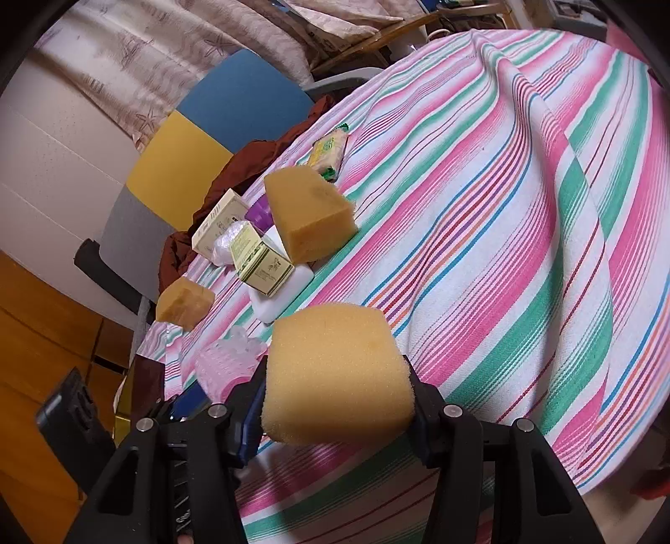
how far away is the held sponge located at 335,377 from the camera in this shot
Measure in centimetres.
8.3 cm
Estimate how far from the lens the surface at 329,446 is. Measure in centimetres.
12.2 cm
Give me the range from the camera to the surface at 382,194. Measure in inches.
7.6 in
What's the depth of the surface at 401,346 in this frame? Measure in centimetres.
12.6 cm
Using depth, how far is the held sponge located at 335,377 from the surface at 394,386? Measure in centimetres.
2.1 cm
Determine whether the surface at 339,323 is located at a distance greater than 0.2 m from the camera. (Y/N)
N
